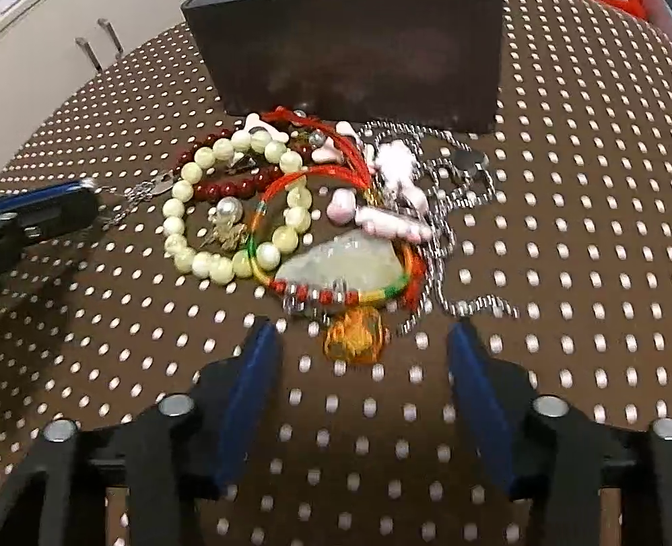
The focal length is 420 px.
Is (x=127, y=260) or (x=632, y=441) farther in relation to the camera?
(x=127, y=260)

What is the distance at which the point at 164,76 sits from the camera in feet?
0.829

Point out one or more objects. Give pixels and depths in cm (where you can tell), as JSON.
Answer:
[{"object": "rainbow cord", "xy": [377, 294]}, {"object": "silver ball chain", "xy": [450, 195]}, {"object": "cream pearl bracelet", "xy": [187, 254]}, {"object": "dark grey box", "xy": [355, 34], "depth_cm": 14.4}, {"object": "amber charm", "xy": [355, 333], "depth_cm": 12.6}]

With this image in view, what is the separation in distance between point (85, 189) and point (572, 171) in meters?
0.213

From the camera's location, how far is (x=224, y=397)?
0.283ft

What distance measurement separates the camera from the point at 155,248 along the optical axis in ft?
0.558

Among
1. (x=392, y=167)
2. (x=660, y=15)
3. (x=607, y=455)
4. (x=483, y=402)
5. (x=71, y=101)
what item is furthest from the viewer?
(x=660, y=15)

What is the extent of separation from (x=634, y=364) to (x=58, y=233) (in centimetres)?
22.3

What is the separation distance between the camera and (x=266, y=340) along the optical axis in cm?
11.2

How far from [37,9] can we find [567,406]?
0.873 metres

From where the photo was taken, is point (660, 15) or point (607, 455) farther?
point (660, 15)

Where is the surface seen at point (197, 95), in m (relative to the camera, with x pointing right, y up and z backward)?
(-0.086, 0.105, -0.228)

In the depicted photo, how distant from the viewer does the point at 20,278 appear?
17.9 cm

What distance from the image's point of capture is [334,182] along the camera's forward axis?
6.71 inches

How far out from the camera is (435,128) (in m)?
0.175

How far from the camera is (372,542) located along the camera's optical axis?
0.330 ft

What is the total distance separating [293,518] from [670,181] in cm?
19.7

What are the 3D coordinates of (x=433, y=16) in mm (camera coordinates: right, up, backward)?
(35, 91, -126)
